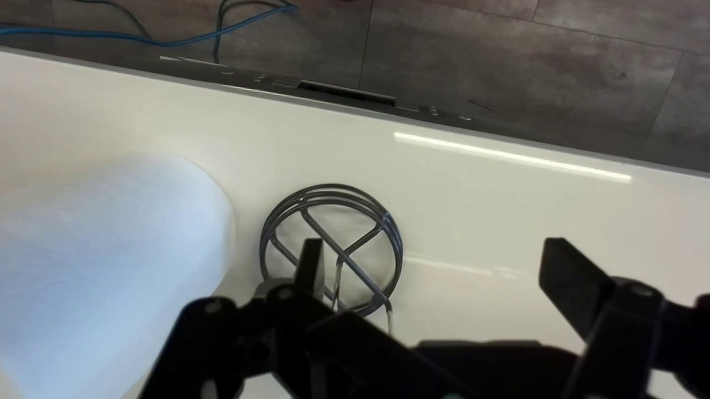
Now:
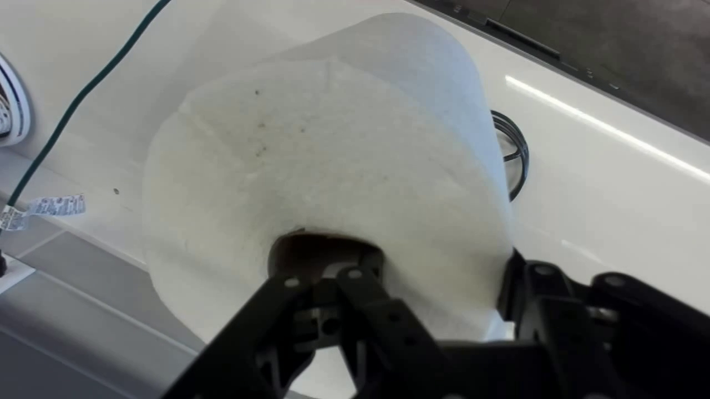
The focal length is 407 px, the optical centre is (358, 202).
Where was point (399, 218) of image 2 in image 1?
out of view
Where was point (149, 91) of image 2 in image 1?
out of view
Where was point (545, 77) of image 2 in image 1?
[377, 128]
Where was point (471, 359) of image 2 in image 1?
on the gripper
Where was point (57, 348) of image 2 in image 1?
out of view
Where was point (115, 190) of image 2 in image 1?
out of view
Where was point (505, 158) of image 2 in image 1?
[366, 238]
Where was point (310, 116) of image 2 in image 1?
out of view
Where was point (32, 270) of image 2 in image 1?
out of view
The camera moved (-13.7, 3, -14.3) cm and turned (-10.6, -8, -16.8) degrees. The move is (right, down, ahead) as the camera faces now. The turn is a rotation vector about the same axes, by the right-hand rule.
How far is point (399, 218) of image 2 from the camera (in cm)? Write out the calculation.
Match in image 1: out of view, so can't triangulate
Estimated depth ≈ 13.5 cm
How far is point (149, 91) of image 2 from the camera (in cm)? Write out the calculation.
Match in image 1: out of view, so can't triangulate
Estimated depth ≈ 71.0 cm
